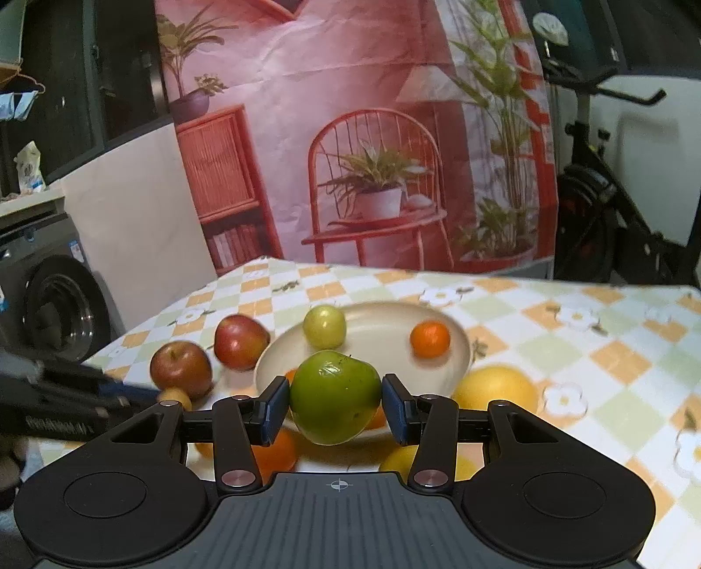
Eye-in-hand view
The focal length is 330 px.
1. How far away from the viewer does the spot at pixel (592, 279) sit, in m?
1.00 m
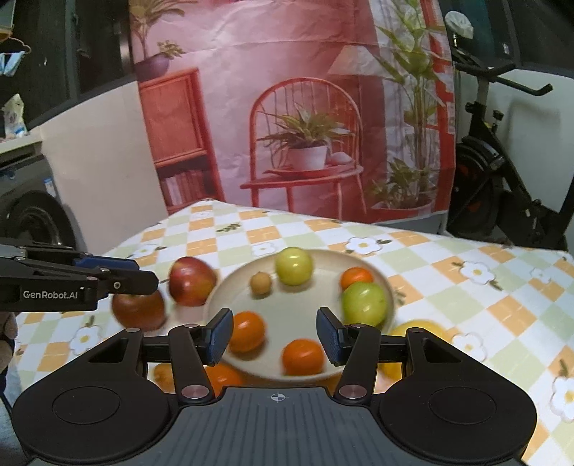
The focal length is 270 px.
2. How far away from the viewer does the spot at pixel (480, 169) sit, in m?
0.91 m
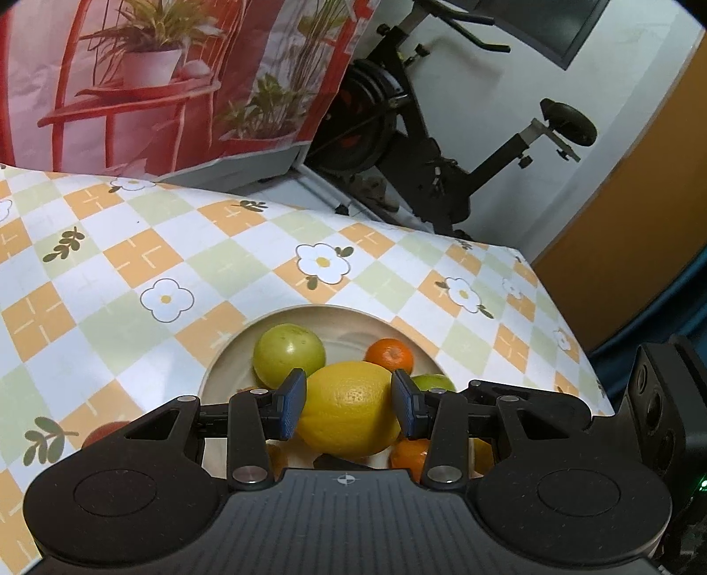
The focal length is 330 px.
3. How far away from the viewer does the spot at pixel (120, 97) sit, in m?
0.46 m
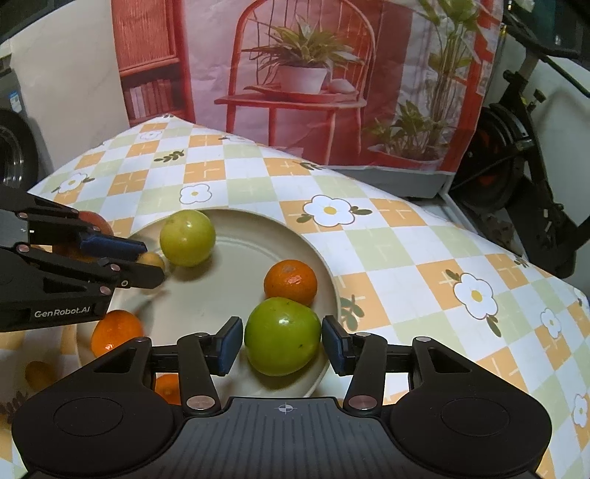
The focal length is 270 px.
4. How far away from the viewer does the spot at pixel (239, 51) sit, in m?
0.59 m
